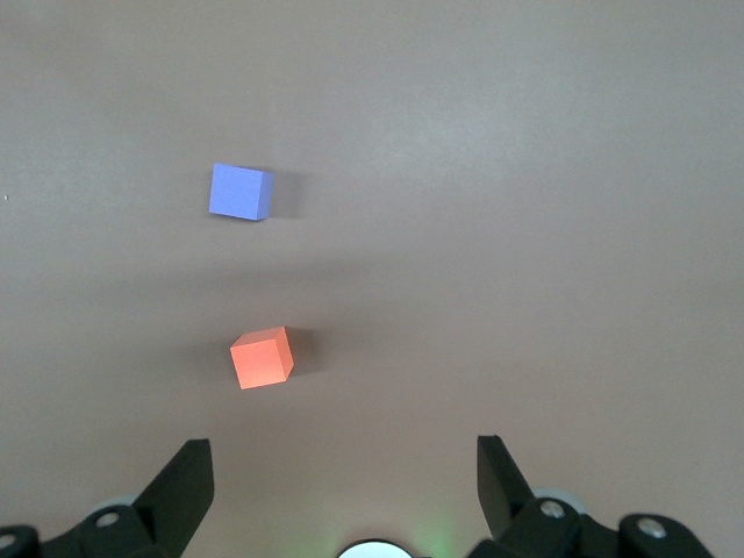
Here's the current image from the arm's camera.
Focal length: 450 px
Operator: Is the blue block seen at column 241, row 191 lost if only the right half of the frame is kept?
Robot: yes
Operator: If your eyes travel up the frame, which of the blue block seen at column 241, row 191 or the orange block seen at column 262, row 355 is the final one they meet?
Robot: the blue block
